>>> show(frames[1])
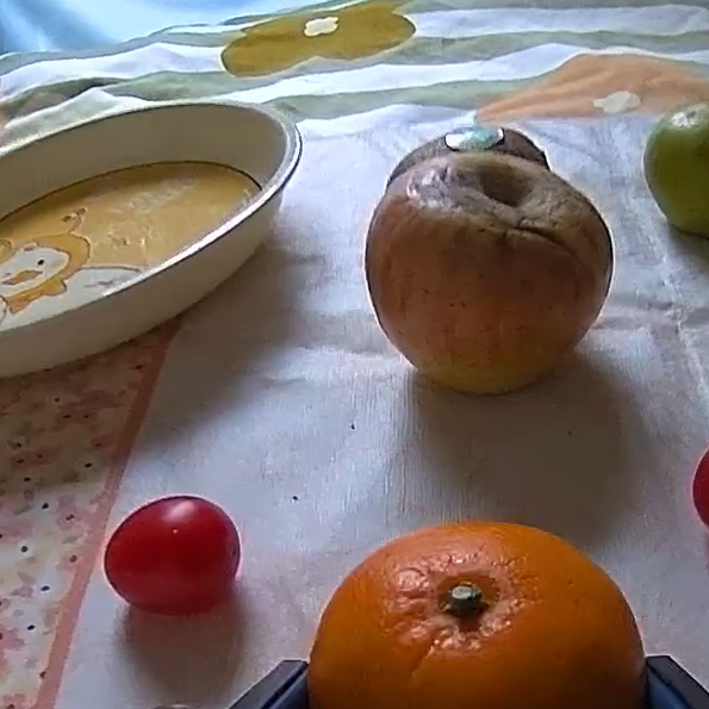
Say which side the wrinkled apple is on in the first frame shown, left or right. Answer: right
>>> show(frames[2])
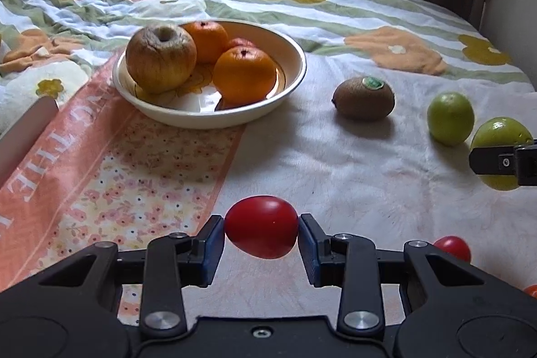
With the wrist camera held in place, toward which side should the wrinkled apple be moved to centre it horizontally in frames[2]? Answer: right
